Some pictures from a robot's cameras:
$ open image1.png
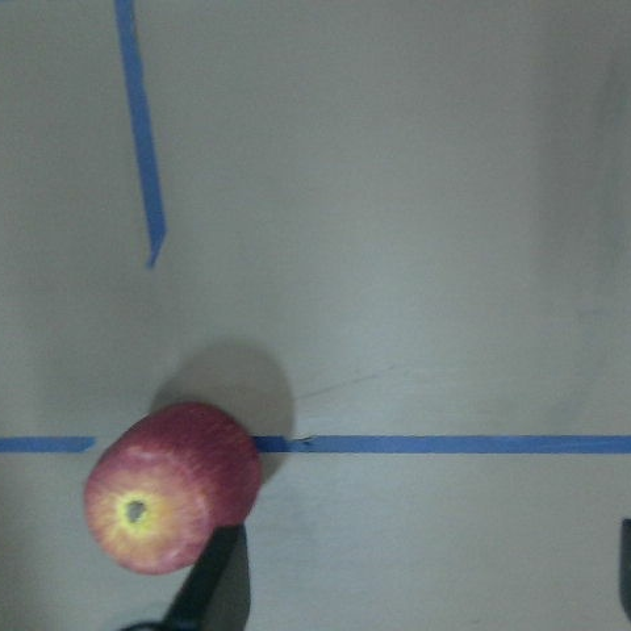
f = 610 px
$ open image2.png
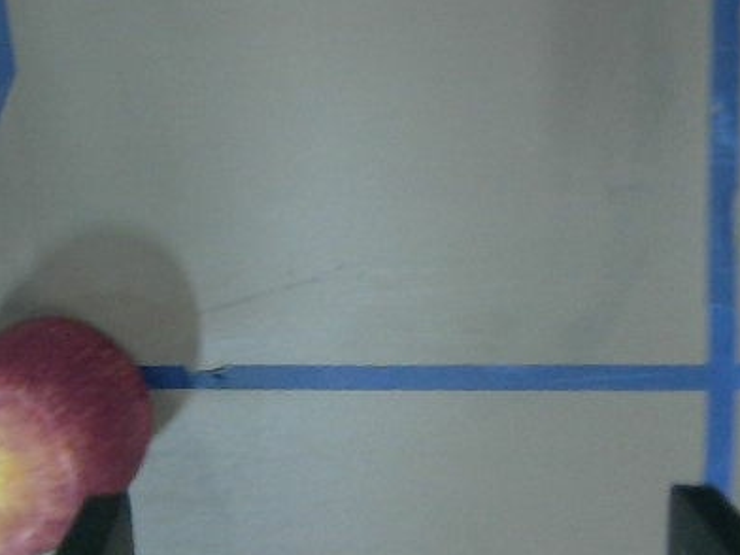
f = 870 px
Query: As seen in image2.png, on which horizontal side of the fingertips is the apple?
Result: Left
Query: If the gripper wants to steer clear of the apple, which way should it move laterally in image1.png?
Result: Right
